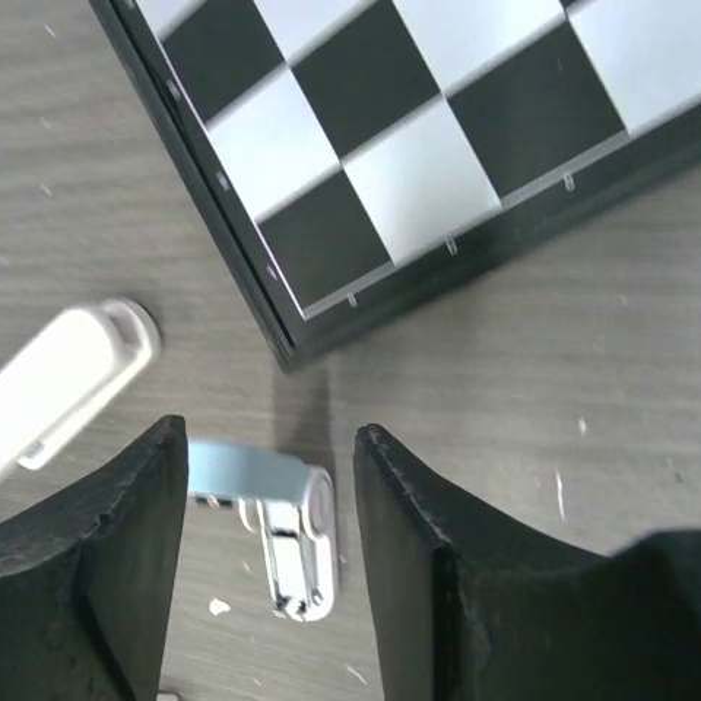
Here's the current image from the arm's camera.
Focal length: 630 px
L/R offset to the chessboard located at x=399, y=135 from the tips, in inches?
Probably 1.5in to the right.
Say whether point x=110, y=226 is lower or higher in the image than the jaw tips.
In the image, point x=110, y=226 appears higher than the jaw tips.
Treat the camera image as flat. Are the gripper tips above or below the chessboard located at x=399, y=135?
The gripper tips appear below the chessboard located at x=399, y=135 in the camera image.
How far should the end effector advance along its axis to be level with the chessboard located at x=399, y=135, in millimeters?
About 88mm, forward only.
